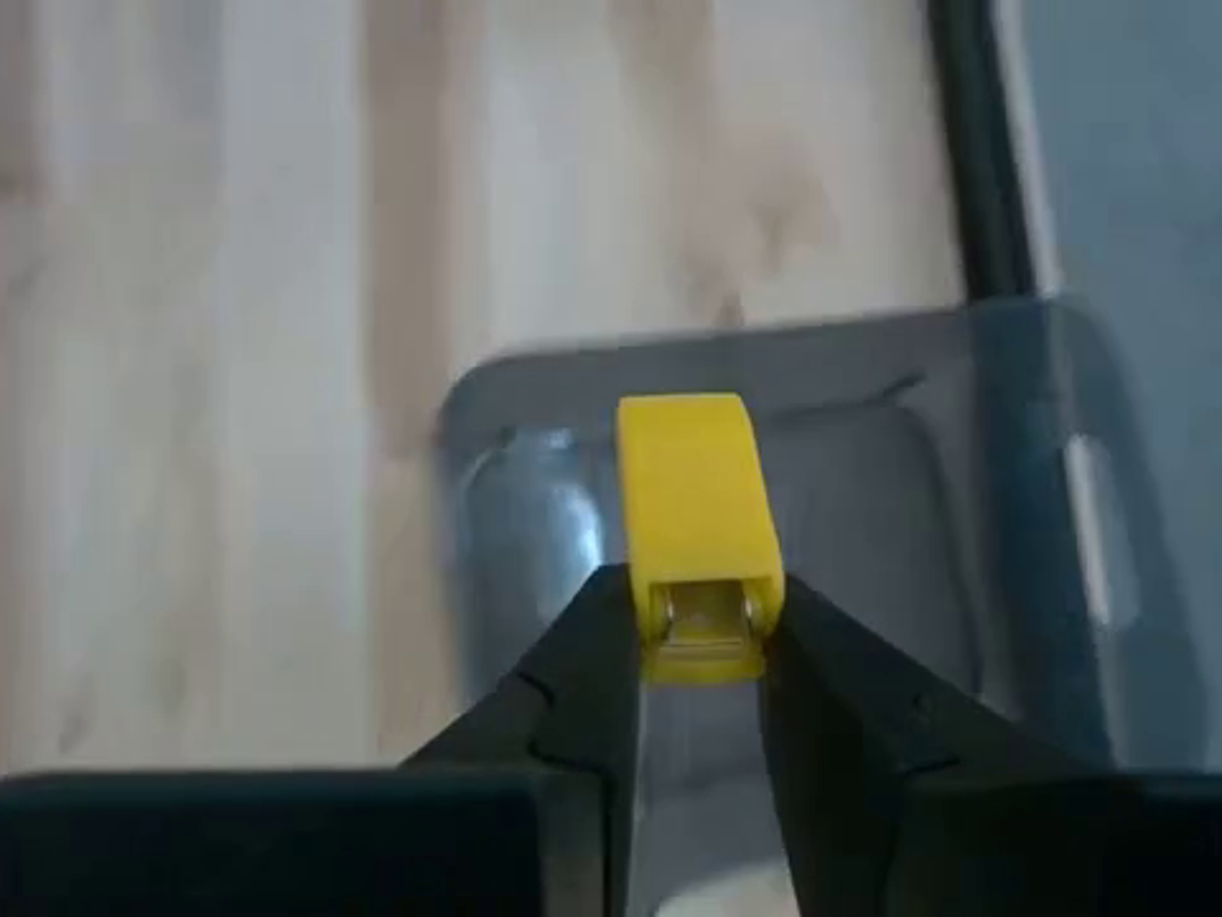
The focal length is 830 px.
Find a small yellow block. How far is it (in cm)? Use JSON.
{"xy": [706, 556], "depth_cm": 9.5}
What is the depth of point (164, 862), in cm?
3.6
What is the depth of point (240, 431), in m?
0.254
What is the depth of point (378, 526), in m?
0.260
